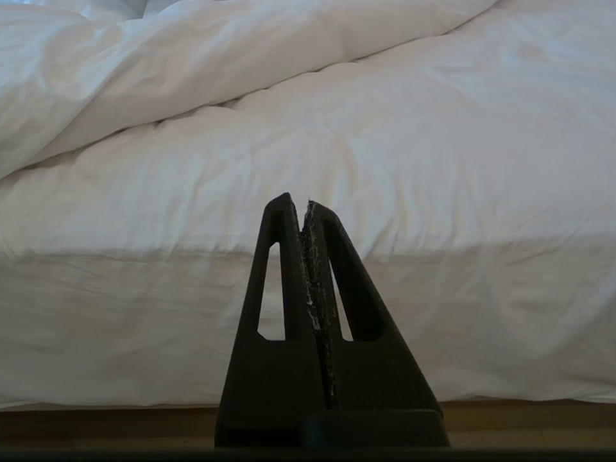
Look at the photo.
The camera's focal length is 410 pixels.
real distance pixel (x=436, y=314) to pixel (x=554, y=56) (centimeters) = 41.7
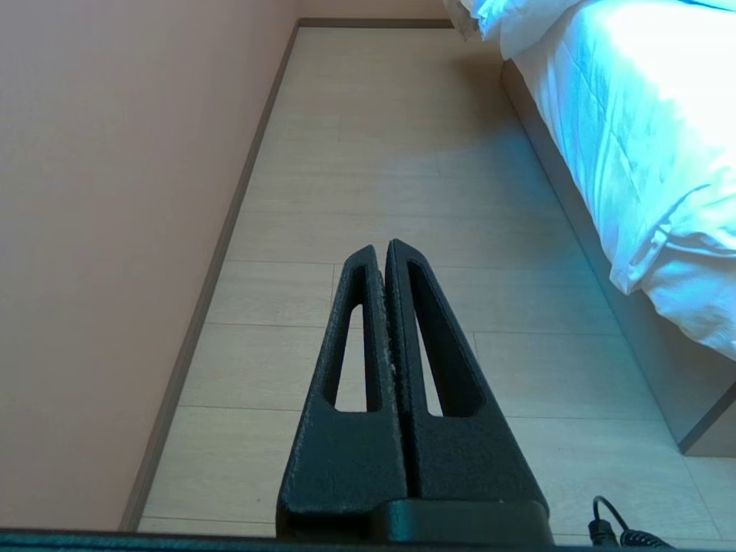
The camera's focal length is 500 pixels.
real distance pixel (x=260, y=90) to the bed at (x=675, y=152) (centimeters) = 122.3
